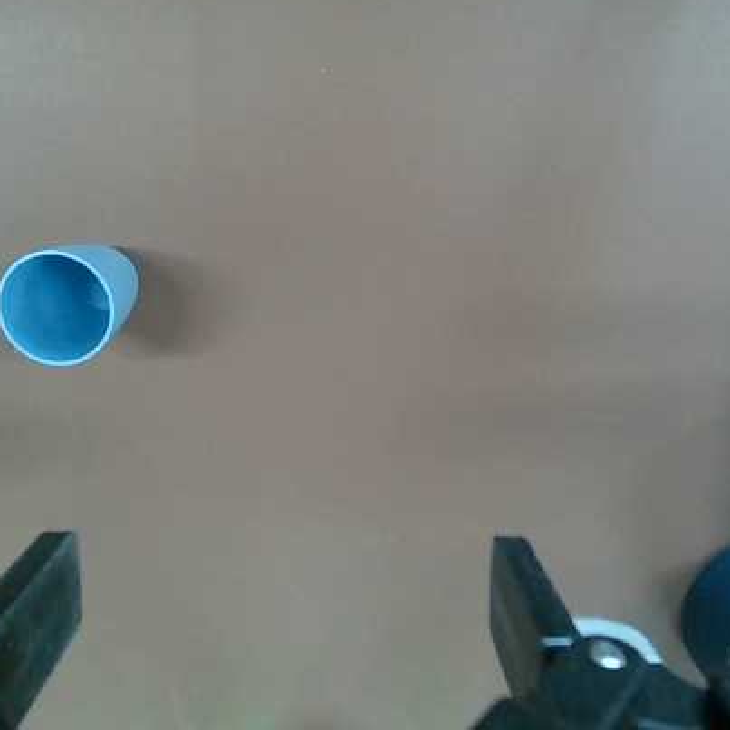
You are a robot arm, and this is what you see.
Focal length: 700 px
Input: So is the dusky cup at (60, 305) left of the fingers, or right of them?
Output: left
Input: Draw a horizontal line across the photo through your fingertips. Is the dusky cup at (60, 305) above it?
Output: yes
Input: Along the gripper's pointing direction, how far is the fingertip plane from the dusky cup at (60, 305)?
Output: approx. 36.8 centimeters
